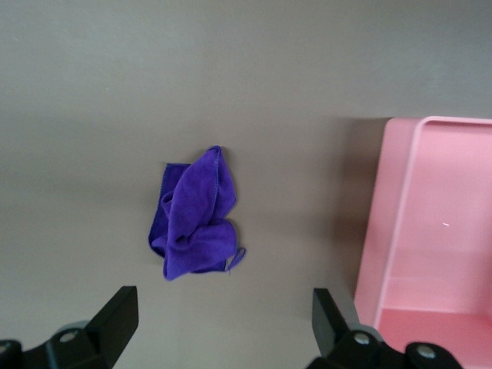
I'm aiming for the pink bin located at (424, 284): left or right from here?
Right
I need the distance from the fingertips to the cloth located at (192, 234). Measure in millimetres.
Approx. 248 mm
Compute the depth of the pink bin in camera coordinates. Measure in millimetres.
Approx. 462 mm
